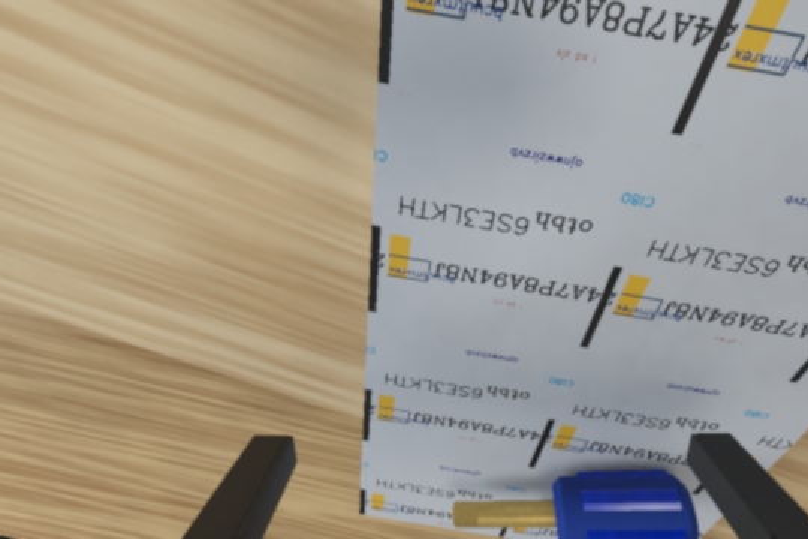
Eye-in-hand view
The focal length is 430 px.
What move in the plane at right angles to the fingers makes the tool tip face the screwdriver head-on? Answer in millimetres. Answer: 39 mm right and 44 mm down in the gripper's frame.
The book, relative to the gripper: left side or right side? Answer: Hmm, right.
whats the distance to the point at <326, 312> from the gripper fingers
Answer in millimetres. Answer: Estimated at 75 mm.
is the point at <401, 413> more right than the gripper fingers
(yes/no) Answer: no
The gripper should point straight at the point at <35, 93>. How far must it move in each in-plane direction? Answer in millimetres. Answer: 125 mm left and 90 mm up in the gripper's frame.
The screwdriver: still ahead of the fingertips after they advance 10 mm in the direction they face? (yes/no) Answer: yes
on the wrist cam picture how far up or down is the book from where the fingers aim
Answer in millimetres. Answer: The book is 55 mm up.
